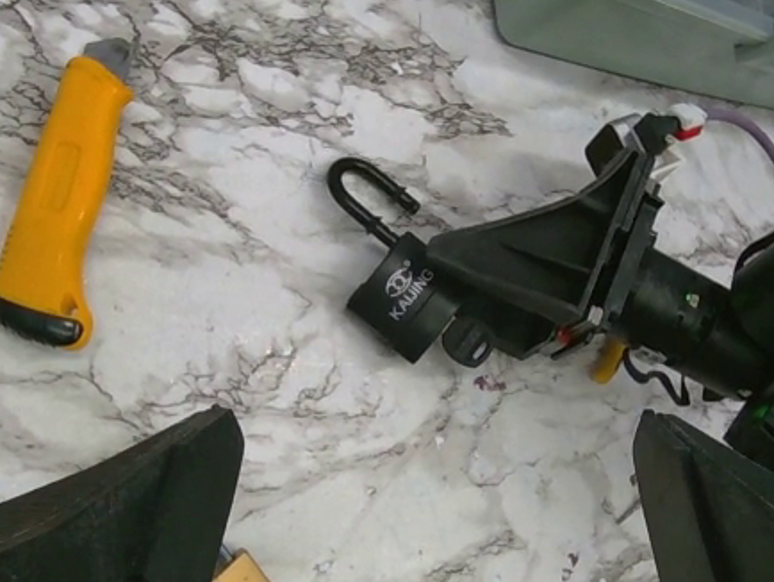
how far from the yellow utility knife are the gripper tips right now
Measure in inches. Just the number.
8.2
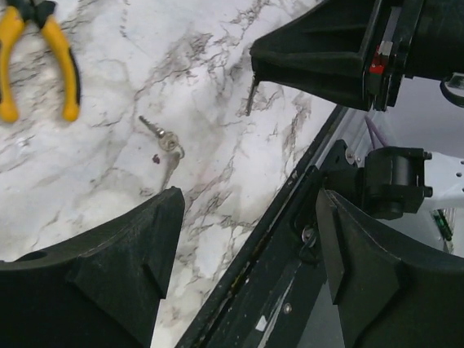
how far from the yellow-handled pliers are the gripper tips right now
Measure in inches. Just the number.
9.1
